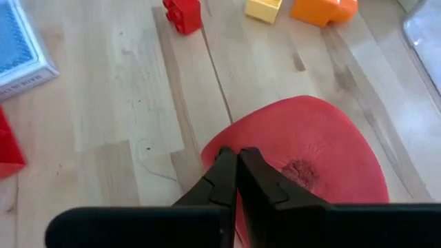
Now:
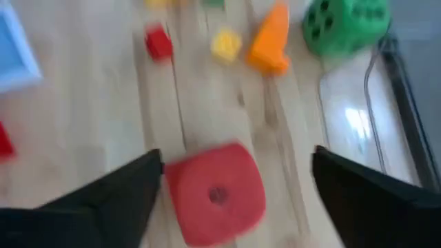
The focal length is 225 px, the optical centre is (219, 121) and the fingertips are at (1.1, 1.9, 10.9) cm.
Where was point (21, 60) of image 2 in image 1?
[27, 52]
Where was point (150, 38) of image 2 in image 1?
[171, 7]
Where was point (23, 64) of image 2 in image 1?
[31, 57]
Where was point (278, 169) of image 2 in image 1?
[376, 146]
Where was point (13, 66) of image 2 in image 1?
[17, 61]
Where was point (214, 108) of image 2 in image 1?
[264, 77]
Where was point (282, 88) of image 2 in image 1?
[351, 38]
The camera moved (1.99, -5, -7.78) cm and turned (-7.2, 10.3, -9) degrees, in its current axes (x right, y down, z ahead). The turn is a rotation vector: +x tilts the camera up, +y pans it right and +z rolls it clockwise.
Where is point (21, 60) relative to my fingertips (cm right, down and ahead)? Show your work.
Same point in image 1: (27, 52)
Lens distortion: small
Corrected for the turn = (27, 52) rotated by (7.2, -10.3, 9) degrees = (-53, -40)
Disparity in y = -40 − 60 = -100 px
Pixels from centre = -40 − 121 = -161 px
Depth = (focal length × move down − pixels from centre × move ahead) ÷ disparity = (225 × (-5) − (-161) × (-7.78)) ÷ (-100) = (-1125 − 1252.58) ÷ (-100) = -2377.58 ÷ (-100) = 23.8 cm
Right of the camera ≈ -21.3 cm
Down from the camera ≈ -6.6 cm
Offset = (right, down, depth) − fingertips = (-21.3, -6.6, 23.8) − (1.1, 1.9, 10.9) = (-22.4, -8.5, 12.9) cm
Would the fingertips close on that exact spot? no
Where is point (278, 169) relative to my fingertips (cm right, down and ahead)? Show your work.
Same point in image 1: (376, 146)
Lens distortion: small
Corrected for the turn = (376, 146) rotated by (7.2, -10.3, 9) degrees = (318, 135)
Disparity in x = 318 − 278 = 40 px
Pixels from centre = 318 − 219 = 99 px
Depth = (focal length × move right − pixels from centre × move ahead) ÷ disparity = (225 × 1.99 − 99 × (-7.78)) ÷ 40 = (447.75 − (-770.22)) ÷ 40 = 1217.97 ÷ 40 = 30.4 cm
Right of the camera = (x − centre x) × depth ÷ focal length = (278 − 219) × 30.4 ÷ 225 = 8.0 cm
Down from the camera = (y − centre y) × depth ÷ focal length = (169 − 121) × 30.4 ÷ 225 = 6.5 cm
Offset = (right, down, depth) − fingertips = (8.0, 6.5, 30.4) − (1.1, 1.9, 10.9) = (6.9, 4.6, 19.5) cm
Would the fingertips close on that exact spot? no
